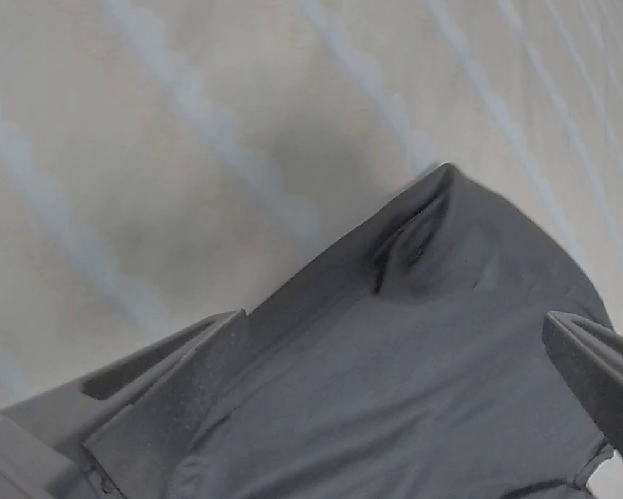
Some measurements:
please estimate depth for the spot at pixel (250, 8)
(Unit: m) Leave out the unit.
0.130
what is distance between the spot at pixel (250, 8) and the spot at pixel (293, 246)
(Unit: m) Leave out the unit.
0.118
Find the depth of the spot at pixel (107, 143). (Unit: m) Leave out the unit.
0.127
Which is closer to where the photo was taken from, the spot at pixel (261, 12) or the spot at pixel (519, 108)?
spot at pixel (261, 12)
